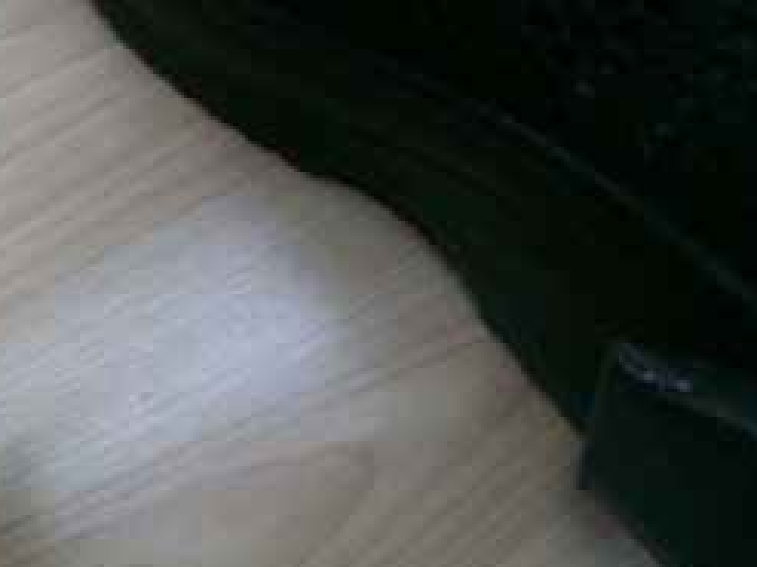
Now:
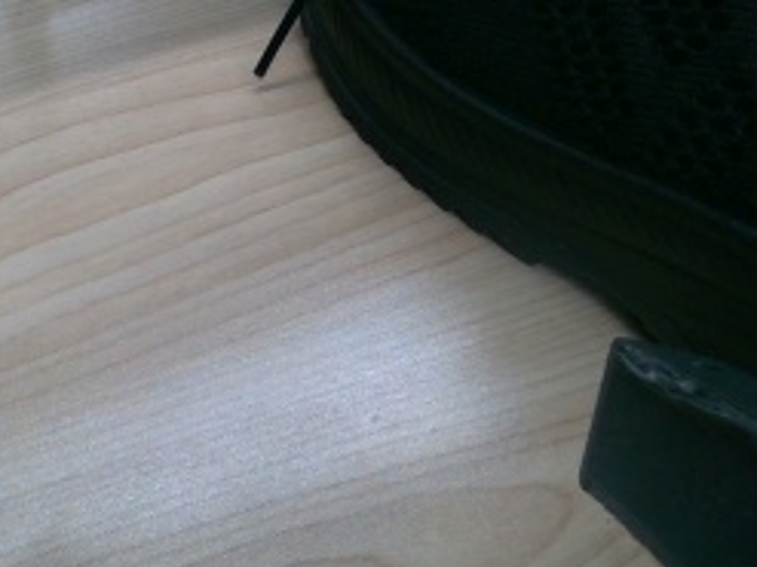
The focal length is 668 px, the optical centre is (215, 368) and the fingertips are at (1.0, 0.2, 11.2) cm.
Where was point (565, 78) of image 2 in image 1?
out of view
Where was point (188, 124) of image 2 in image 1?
out of view
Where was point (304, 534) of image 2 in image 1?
[66, 551]
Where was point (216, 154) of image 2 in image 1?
out of view
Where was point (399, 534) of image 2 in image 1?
[175, 533]
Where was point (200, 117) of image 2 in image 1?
out of view
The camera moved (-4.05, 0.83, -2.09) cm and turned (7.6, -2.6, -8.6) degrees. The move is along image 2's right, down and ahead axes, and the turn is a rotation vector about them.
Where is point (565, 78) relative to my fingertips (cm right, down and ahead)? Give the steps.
Same point in image 1: out of view, so can't triangulate
Estimated depth: about 12.3 cm
Right of the camera = (x - centre x) * depth / focal length = (565 - 215) * 12.3 / 668 = 6.4 cm
Down from the camera = (y - centre y) * depth / focal length = (78 - 368) * 12.3 / 668 = -5.3 cm
From the fingertips = (right, down, depth) - fingertips = (6.4, -5.3, 12.3) - (1.0, 0.2, 11.2) = (5.4, -5.5, 1.1) cm
Between the fingers? no
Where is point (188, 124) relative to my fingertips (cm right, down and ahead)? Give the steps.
Same point in image 1: out of view, so can't triangulate
Estimated depth: about 17.2 cm
Right of the camera = (x - centre x) * depth / focal length = (188 - 215) * 17.2 / 668 = -0.7 cm
Down from the camera = (y - centre y) * depth / focal length = (124 - 368) * 17.2 / 668 = -6.3 cm
From the fingertips = (right, down, depth) - fingertips = (-0.7, -6.3, 17.2) - (1.0, 0.2, 11.2) = (-1.7, -6.5, 6.0) cm
Between the fingers? no
